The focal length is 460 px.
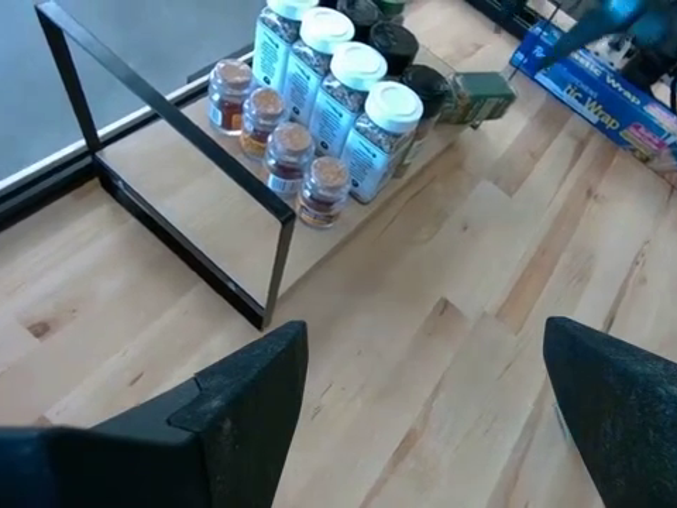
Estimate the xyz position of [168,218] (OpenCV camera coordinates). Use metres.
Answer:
(-0.138, -0.029, 0.389)

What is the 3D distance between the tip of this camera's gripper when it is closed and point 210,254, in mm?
301

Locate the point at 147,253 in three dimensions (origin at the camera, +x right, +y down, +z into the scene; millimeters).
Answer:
(-167, 0, 418)

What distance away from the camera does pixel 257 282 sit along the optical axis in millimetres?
377

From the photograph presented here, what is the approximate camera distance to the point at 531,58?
26.75 inches

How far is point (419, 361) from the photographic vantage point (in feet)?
1.383

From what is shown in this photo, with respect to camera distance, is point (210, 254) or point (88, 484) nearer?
point (88, 484)

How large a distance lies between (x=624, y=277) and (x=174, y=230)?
1.678 feet

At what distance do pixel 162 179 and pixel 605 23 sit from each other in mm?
376

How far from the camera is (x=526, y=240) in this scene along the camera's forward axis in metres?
0.526

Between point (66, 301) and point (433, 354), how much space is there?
1.035 feet

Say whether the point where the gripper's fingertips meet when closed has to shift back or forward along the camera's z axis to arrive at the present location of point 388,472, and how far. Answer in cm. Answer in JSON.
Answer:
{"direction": "forward", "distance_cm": 26.0}

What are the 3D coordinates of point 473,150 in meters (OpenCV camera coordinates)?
(0.176, -0.135, 0.581)

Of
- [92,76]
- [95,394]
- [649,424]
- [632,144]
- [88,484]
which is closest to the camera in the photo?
[88,484]

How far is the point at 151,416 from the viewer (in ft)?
0.211

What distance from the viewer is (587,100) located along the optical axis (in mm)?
660

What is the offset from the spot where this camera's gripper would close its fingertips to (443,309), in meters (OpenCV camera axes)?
(0.087, 0.036, 0.346)

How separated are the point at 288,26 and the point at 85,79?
57.41 inches

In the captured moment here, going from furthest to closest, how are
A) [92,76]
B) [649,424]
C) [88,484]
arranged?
[92,76] → [649,424] → [88,484]

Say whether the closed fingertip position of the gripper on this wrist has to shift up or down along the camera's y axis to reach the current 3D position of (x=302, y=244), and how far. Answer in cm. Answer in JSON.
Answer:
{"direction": "up", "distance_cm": 2.8}

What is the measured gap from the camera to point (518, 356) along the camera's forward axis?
446 mm

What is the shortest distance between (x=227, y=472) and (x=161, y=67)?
1.864 metres

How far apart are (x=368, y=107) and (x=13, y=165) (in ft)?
4.540

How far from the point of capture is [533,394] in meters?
0.430

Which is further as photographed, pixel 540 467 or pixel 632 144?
pixel 632 144

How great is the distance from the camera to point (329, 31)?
38.1 cm

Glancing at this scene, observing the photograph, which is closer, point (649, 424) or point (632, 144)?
point (649, 424)
